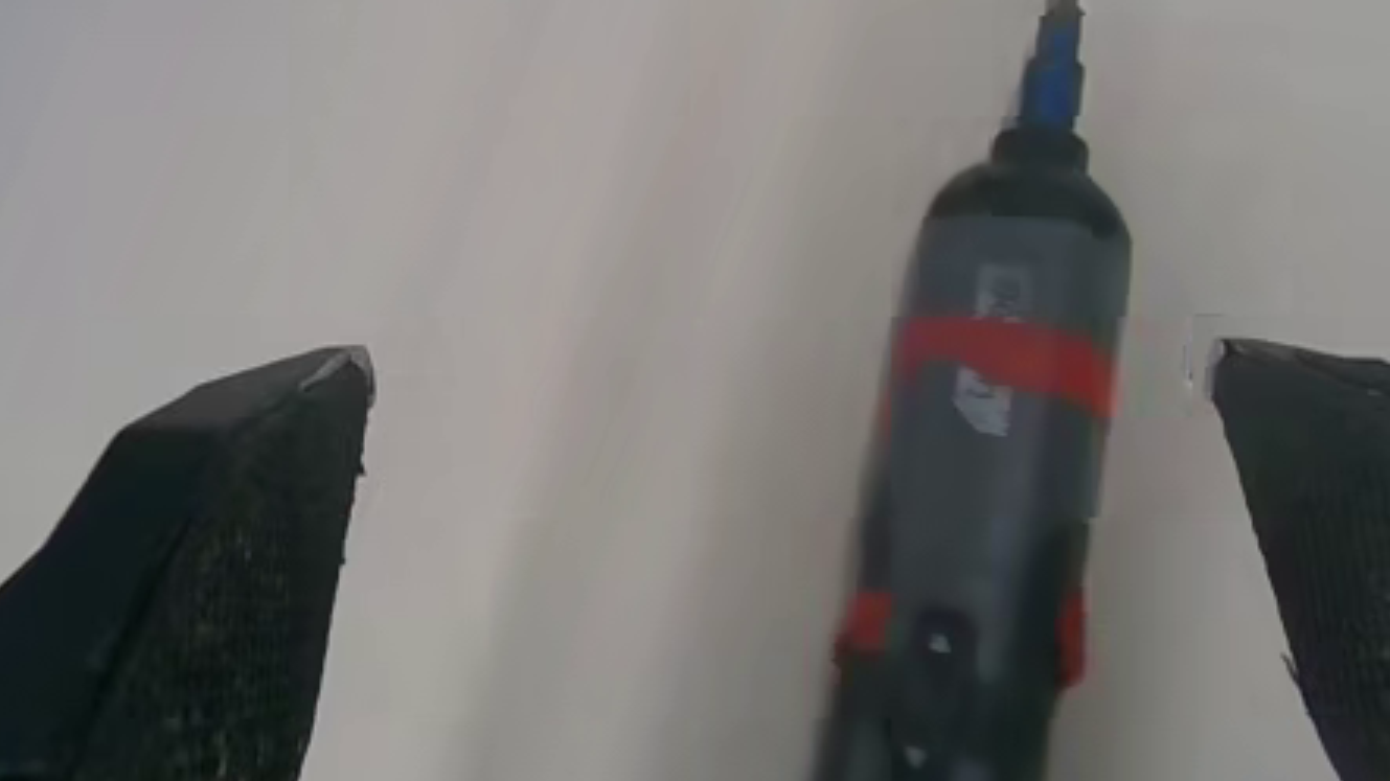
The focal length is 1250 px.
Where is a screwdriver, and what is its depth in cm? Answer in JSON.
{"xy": [958, 644], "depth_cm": 16.5}
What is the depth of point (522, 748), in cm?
20.9
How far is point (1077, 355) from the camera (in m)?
0.177
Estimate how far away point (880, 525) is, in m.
0.177
